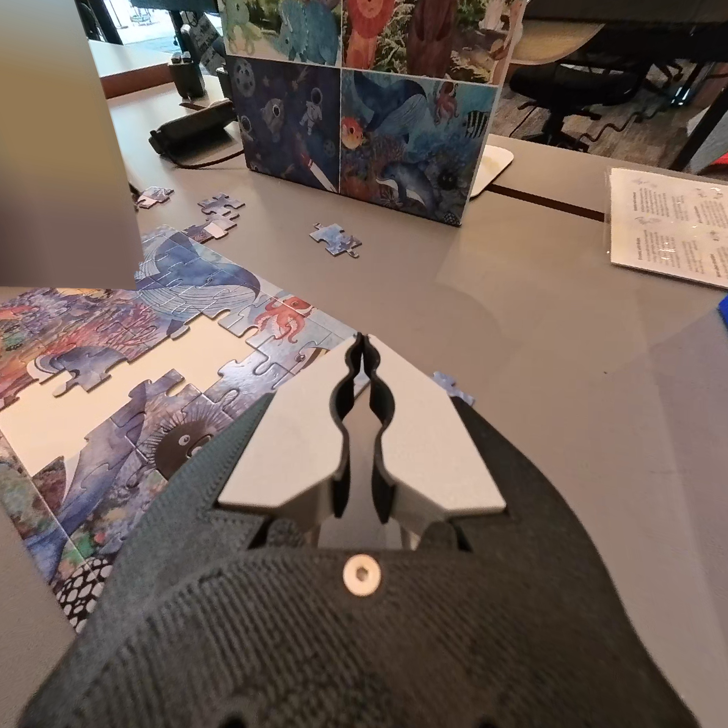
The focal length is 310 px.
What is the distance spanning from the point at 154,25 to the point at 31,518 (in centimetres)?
617.8

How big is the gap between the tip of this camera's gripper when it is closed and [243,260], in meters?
0.204

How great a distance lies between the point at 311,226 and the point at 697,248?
14.82 inches

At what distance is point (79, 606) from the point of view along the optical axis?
14.1 centimetres

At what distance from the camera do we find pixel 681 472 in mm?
172

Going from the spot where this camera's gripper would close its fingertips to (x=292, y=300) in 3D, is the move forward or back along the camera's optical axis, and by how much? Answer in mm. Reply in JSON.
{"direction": "forward", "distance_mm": 109}

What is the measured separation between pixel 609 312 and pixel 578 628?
27.4 cm

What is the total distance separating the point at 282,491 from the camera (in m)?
0.067

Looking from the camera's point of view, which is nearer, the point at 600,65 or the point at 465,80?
the point at 465,80

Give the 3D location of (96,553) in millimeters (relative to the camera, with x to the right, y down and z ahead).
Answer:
(-134, 95, 154)

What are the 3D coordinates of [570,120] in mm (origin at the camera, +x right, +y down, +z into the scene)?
(1586, -1878, 2351)

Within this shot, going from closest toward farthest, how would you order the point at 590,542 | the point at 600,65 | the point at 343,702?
1. the point at 343,702
2. the point at 590,542
3. the point at 600,65

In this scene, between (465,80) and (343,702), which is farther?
(465,80)

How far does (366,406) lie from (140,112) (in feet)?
2.444

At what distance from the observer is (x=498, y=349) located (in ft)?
0.743

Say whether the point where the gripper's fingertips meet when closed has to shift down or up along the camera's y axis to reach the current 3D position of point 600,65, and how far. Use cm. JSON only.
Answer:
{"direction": "up", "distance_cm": 139.8}

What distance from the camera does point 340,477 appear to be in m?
0.071

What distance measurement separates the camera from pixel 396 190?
0.332 metres

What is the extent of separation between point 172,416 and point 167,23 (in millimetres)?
6154

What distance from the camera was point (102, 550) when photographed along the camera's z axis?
15.4 cm

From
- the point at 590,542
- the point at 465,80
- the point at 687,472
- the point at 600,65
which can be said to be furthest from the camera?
the point at 600,65

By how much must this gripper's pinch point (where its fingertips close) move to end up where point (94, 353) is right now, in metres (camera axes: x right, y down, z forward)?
(-0.203, 0.006, 0.077)

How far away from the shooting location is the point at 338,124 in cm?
32.3

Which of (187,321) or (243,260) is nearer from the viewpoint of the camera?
(187,321)

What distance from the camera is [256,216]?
344 mm

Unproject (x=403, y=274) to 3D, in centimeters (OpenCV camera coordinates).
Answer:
(3.6, -8.2, 27.9)

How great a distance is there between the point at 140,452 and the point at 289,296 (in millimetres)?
155
